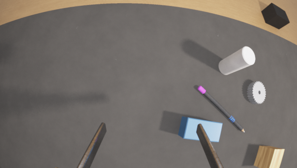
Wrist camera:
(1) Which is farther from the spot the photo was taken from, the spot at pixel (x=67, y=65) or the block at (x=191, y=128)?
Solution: spot at pixel (x=67, y=65)
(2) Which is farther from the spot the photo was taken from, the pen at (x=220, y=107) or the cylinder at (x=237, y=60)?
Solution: pen
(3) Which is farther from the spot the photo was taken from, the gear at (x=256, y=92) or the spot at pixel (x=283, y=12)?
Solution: spot at pixel (x=283, y=12)
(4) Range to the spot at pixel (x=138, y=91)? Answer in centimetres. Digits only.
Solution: 22.1
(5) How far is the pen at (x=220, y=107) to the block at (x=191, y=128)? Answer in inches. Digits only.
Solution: 2.9
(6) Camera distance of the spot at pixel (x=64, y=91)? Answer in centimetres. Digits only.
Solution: 21.0
